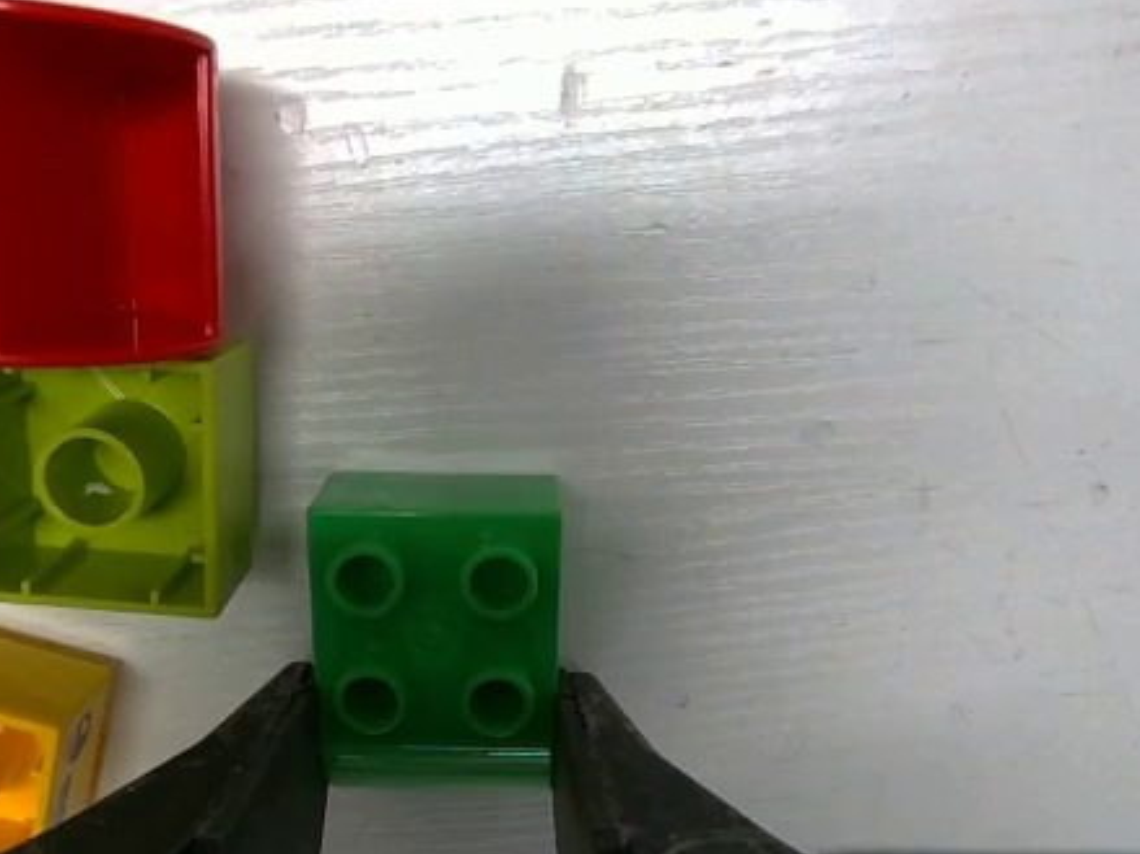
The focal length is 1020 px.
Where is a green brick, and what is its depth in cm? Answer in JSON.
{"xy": [432, 567], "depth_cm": 12.8}
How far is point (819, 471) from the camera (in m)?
0.140
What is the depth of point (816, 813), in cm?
15.9
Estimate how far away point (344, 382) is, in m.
0.138
